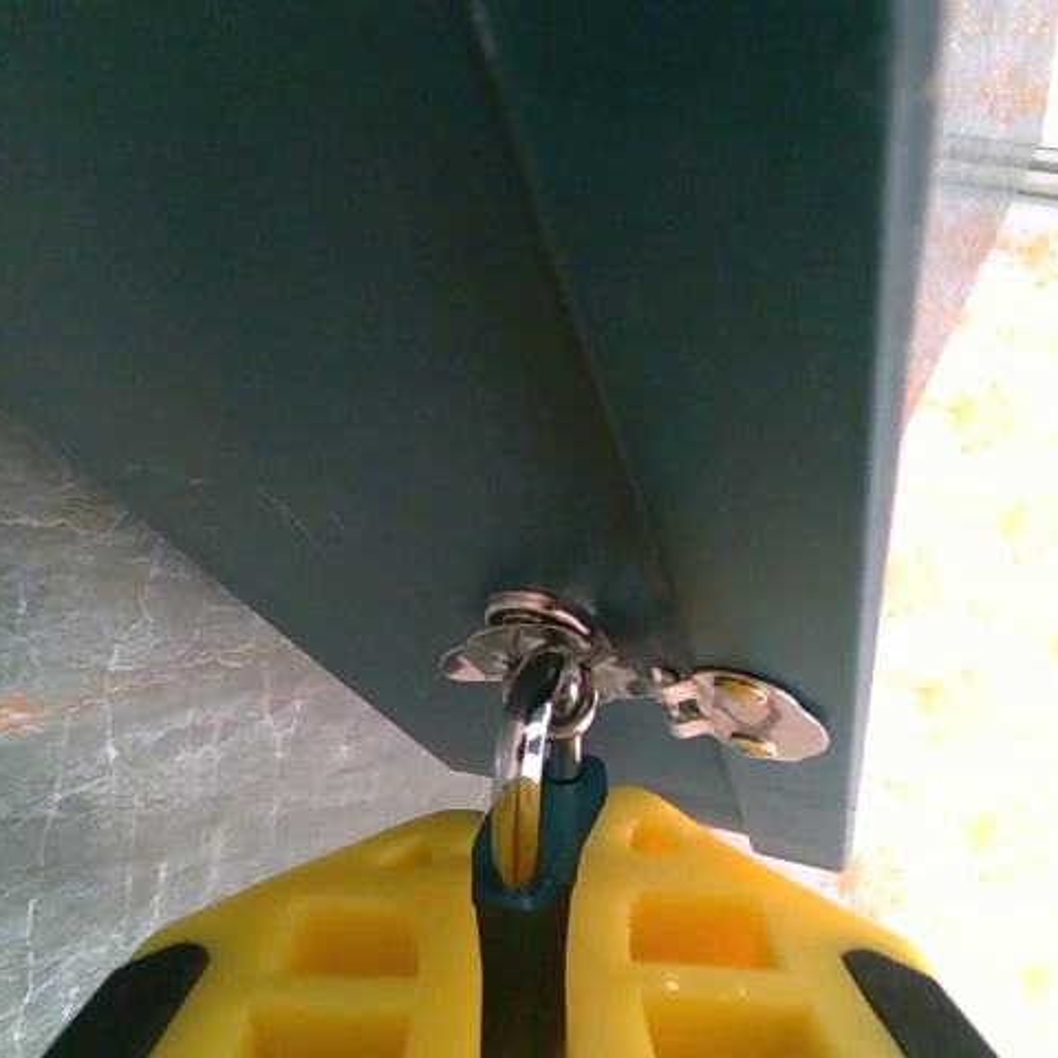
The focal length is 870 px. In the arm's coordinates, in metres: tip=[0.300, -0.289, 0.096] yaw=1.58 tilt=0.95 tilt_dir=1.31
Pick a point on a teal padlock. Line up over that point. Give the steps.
Teal padlock: pixel (541, 805)
Going straight down, the gripper lands at: (87, 563)
Gap right in the image: about -0.001 m
Gap up in the image: about 0.012 m (measured parallel to the ground, though from here the point appears below the landing spot)
Image right, in the arm's axes = (cos(yaw), sin(yaw)) = (cos(1.58), sin(1.58)) = (-0.009, 1.000)
Image up, in the arm's axes = (-sin(yaw), cos(yaw)) = (-1.000, -0.009)
Move = gap right * image right + gap up * image up = -0.001 * (-0.009, 1.000) + 0.012 * (-1.000, -0.009) = (-0.012, -0.001) m
New position = tip + move = (0.300, -0.289) + (-0.012, -0.001) = (0.288, -0.290) m
Distance to move = sqrt((-0.012)^2 + (-0.001)^2) = 0.012 m
Lined up before moving (within 0.02 m)? 0.012 < 0.02, so yes
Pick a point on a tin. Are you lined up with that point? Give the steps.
Tin: pixel (254, 309)
Going straight down, the gripper lands at: (87, 563)
Gap right in the image: about -0.004 m
Gap up in the image: about 0.059 m
Image right, in the arm's axes = (cos(yaw), sin(yaw)) = (cos(1.58), sin(1.58)) = (-0.009, 1.000)
Image up, in the arm's axes = (-sin(yaw), cos(yaw)) = (-1.000, -0.009)
Move = gap right * image right + gap up * image up = -0.004 * (-0.009, 1.000) + 0.059 * (-1.000, -0.009) = (-0.059, -0.005) m
New position = tip + move = (0.300, -0.289) + (-0.059, -0.005) = (0.241, -0.294) m
Distance to move = sqrt((-0.059)^2 + (-0.005)^2) = 0.059 m
Lined up (within 0.02 m)? 0.059 >= 0.02, so no
